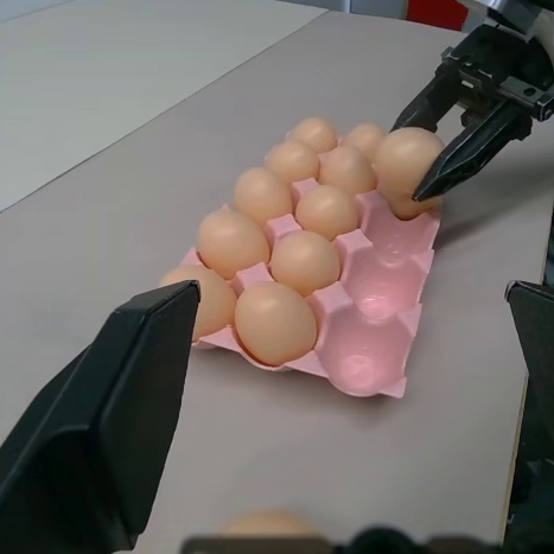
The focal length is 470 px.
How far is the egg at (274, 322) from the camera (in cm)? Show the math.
True span ≈ 4.0 cm
Edges: (255, 283), (292, 359)
Span in pixels = √((292 - 255)² + (359 - 283)²) = 85 px
Depth = focal length × true span / span in pixels = 470 × 4.0 / 85 = 22.1 cm
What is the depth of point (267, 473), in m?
0.20
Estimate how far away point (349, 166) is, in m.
0.31
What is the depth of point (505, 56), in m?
0.28
